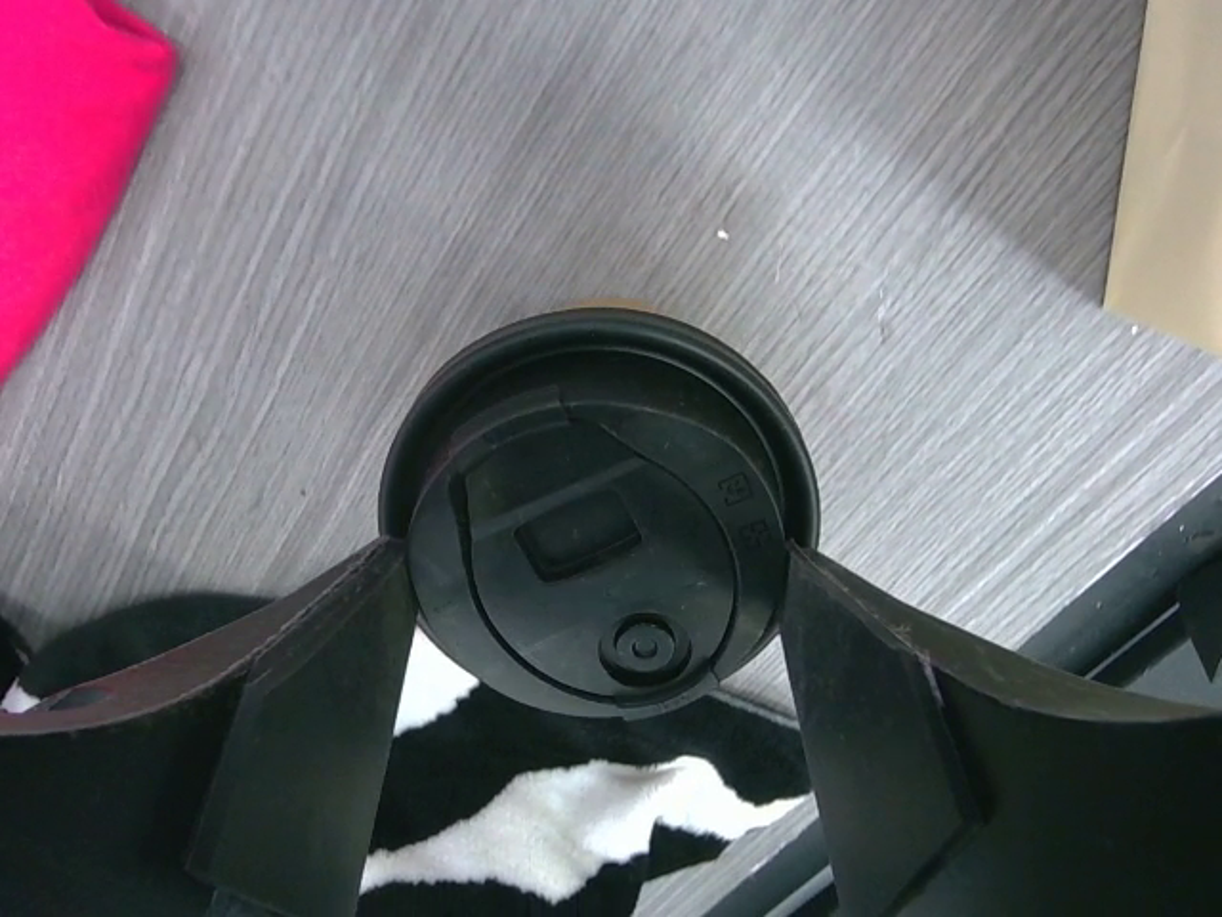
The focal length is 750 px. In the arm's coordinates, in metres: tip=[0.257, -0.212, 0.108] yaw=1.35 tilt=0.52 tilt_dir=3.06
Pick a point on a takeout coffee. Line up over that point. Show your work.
Takeout coffee: at (594, 507)
Spot straight below the gripper: (595, 554)
Offset right in the picture ≈ 0.000 m
Offset up in the picture ≈ 0.014 m
Picture right, in the arm's axes = (cos(yaw), sin(yaw)) = (cos(1.35), sin(1.35)) = (0.219, 0.976)
Picture up, in the arm's axes = (-sin(yaw), cos(yaw)) = (-0.976, 0.219)
Move = offset right × picture right + offset up × picture up = 0.000 × (0.219, 0.976) + 0.014 × (-0.976, 0.219) = (-0.014, 0.003) m
New position = tip + move = (0.257, -0.212) + (-0.014, 0.003) = (0.243, -0.209) m
Length of the move = √((-0.014)² + 0.003²) = 0.014 m
Lined up to begin with (within 0.02 m)? 0.014 < 0.02, so yes
